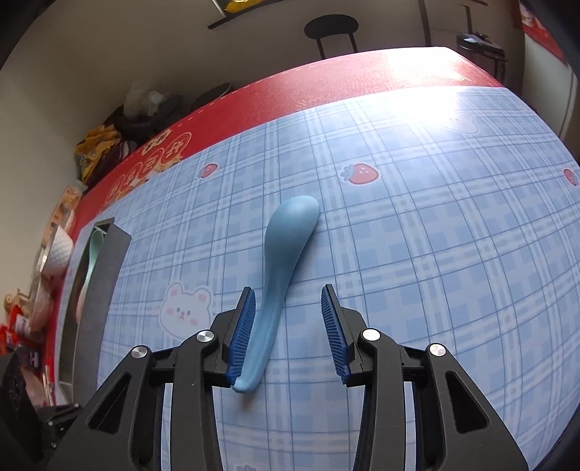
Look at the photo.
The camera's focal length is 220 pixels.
Work out how far the surface at x=384, y=105 is from the camera's viewpoint. Spell it out.

twenty centimetres

Work out how far the blue spoon located at x=279, y=268 is from the camera's viewpoint. Spell it out.

fourteen centimetres

Work out how far the surface at x=182, y=197 is from the camera's viewpoint. Spell it out.

twenty-five centimetres

Work out how far the surface at x=262, y=367 is from the camera's viewpoint. Spell it out.

twelve centimetres

